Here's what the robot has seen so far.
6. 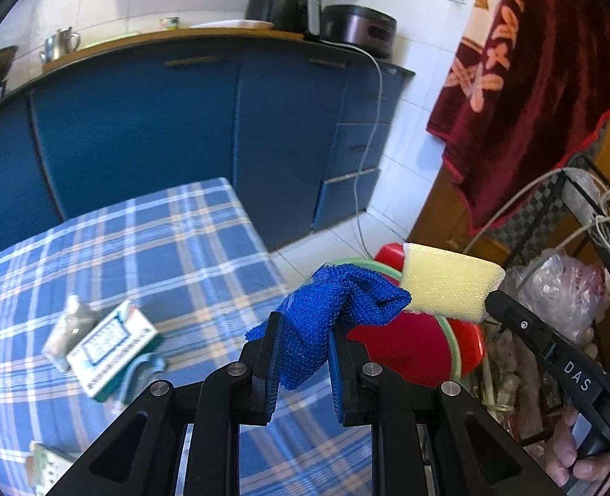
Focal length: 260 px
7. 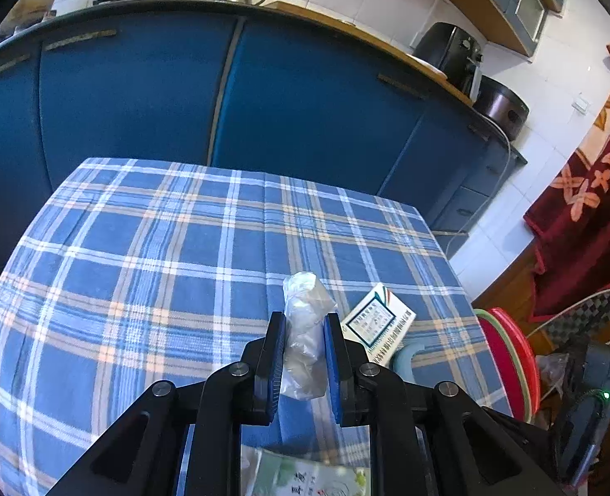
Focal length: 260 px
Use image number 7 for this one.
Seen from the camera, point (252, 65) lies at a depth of 35.7 centimeters.
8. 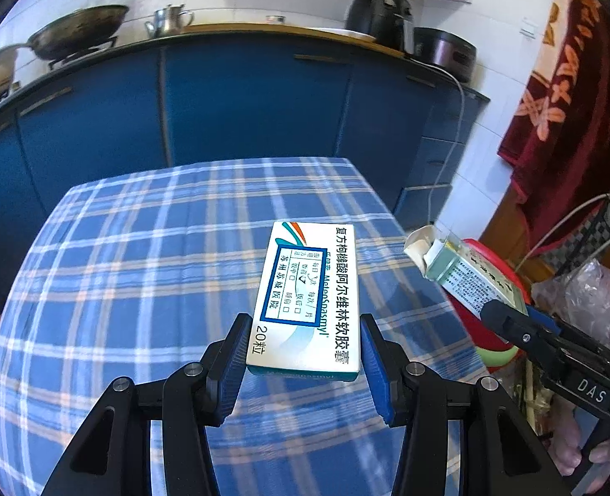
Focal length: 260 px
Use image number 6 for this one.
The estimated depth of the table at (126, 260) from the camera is 24.5 centimeters.
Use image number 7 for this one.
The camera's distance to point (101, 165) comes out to 25.7 centimeters.
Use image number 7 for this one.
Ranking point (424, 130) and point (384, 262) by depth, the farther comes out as point (424, 130).
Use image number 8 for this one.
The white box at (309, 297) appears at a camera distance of 11.9 centimeters.
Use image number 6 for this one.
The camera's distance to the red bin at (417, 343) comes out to 38.1 centimeters.
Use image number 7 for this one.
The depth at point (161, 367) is 14.0 centimeters.
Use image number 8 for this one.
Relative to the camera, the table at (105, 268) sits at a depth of 22.1 centimeters.
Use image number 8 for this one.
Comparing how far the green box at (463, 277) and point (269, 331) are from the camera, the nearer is point (269, 331).
